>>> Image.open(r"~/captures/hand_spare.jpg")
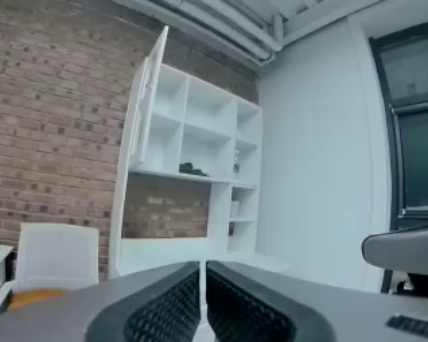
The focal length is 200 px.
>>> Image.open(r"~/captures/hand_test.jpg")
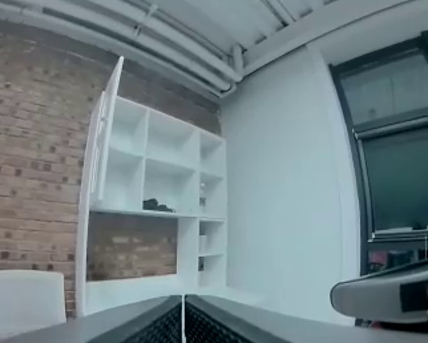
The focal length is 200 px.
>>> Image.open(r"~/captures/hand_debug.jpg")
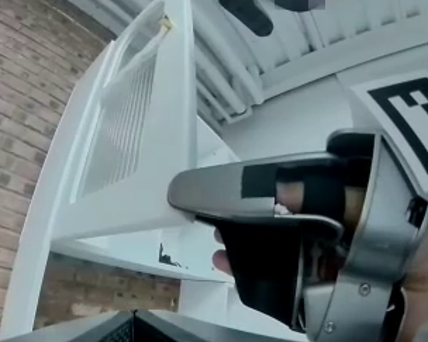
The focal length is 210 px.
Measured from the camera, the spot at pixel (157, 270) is 0.6 m away.
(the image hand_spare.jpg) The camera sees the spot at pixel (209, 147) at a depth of 1.6 m.
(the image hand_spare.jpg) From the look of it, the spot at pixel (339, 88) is 1.5 m from the camera.
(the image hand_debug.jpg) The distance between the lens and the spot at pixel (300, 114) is 1.8 m.
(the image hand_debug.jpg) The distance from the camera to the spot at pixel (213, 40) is 1.3 m.
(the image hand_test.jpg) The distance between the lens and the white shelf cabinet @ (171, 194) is 1.5 m.
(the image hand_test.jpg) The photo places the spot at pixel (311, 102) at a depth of 1.6 m.
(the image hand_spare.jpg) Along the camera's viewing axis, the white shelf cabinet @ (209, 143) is 1.6 m out.
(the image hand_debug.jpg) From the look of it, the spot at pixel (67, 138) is 0.4 m from the camera.
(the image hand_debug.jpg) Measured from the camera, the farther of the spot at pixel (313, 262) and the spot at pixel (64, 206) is the spot at pixel (64, 206).
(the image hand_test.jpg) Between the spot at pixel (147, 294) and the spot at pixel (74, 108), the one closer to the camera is the spot at pixel (147, 294).
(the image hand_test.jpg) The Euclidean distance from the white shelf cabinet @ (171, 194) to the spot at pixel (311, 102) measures 1.4 m.
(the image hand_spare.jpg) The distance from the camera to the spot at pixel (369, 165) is 1.2 m.
